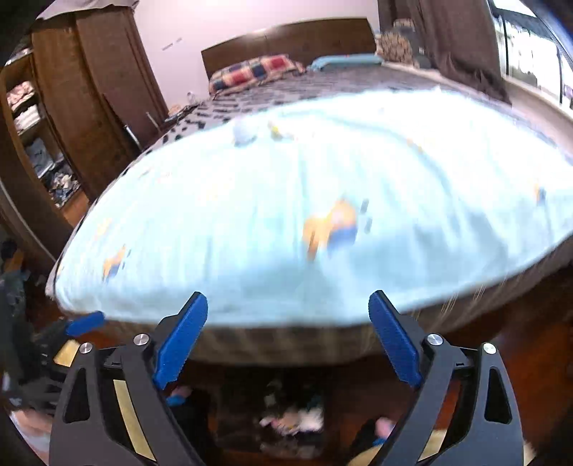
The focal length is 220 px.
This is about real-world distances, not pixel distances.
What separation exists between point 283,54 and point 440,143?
179.3 centimetres

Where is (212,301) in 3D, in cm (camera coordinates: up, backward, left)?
(-6.0, -18.8, 6.7)

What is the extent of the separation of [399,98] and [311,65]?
1.43 m

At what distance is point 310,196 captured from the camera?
0.698ft

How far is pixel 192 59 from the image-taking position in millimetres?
1374

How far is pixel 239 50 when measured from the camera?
133.7 centimetres

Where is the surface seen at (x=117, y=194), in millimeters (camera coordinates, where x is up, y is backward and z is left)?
(108, -447, 439)

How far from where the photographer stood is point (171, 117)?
1.57 metres

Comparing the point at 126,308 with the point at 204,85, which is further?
the point at 204,85

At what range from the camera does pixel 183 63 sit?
1393 mm

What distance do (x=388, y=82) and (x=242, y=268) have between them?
2.928ft

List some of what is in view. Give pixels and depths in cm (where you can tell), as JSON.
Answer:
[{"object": "wrapper", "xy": [278, 133], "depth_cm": 38.3}, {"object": "wardrobe", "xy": [54, 136]}]

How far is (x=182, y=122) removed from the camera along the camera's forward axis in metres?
1.01

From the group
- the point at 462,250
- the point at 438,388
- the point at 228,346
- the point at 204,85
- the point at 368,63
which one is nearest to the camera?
the point at 438,388

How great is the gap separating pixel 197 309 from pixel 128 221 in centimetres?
31.2

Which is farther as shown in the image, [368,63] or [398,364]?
[368,63]

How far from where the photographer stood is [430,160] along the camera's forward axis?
0.651 feet

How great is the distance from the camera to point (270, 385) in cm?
47.1
